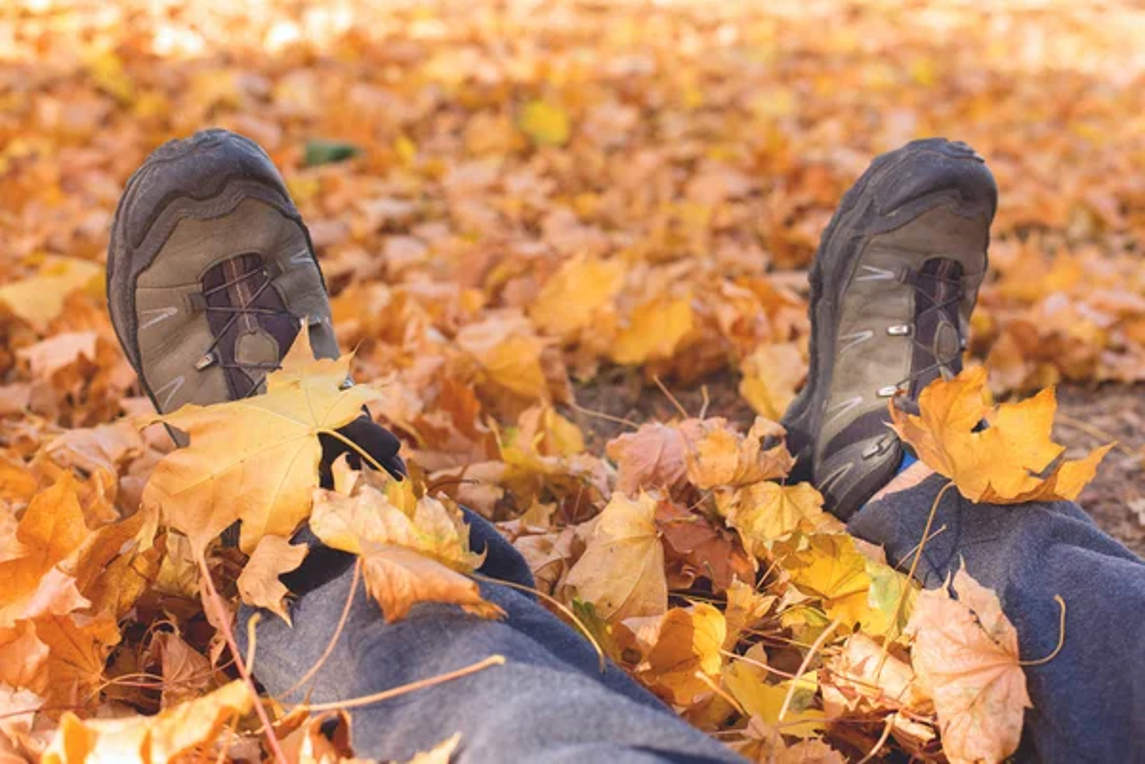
Question: For my lab report, what is the width of the boot tongue at pixel (247, 321) in centimetres?
Answer: 4.8

Question: For my lab report, what is the width of the hiking boot at pixel (890, 310) in centimetres?
Answer: 10.2

Question: Give the 3D distance separating the boot tongue at pixel (247, 321) and the hiking boot at pixel (890, 310). (in centimetres)
Answer: 40.5

Question: How much distance separates the camera from the boot tongue at pixel (247, 321) in centimetres?
Answer: 96.9

Question: Which of the hiking boot at pixel (890, 310) and the curled dry leaf at pixel (254, 453) is the camera farther from?
Answer: hiking boot

